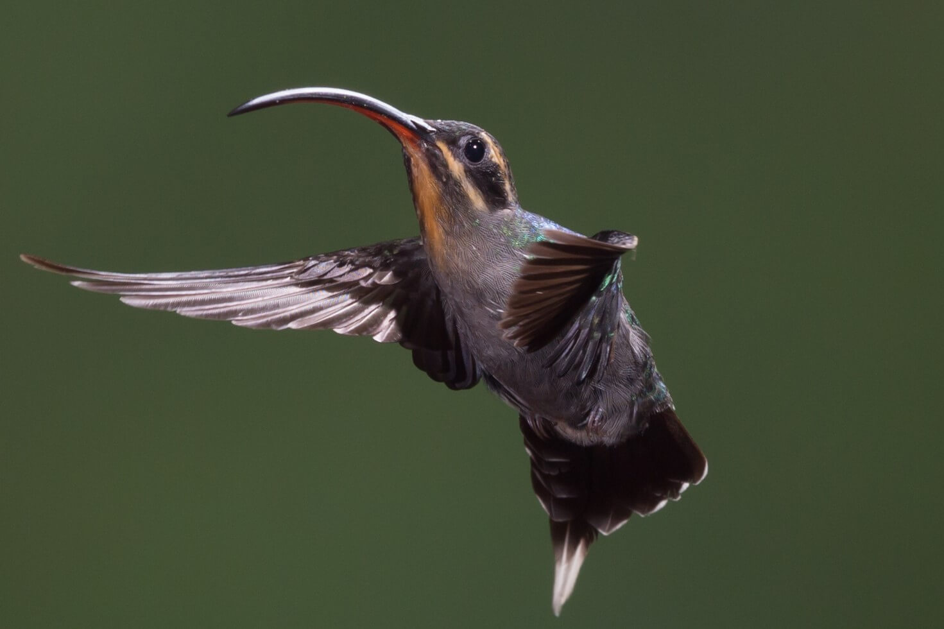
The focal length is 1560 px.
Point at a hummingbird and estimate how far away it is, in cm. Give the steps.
Position in the image: (479, 323)
Edge pixels: (233, 115), (705, 460)
Span in the image = √((705 − 233)² + (460 − 115)²) = 585 px
Physical span ≈ 11.0 cm
Depth = focal length × physical span / span in the image = 1560 × 11.0 / 585 = 29.3 cm
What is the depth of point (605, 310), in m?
0.280
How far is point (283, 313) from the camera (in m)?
0.296
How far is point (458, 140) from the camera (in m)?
0.274
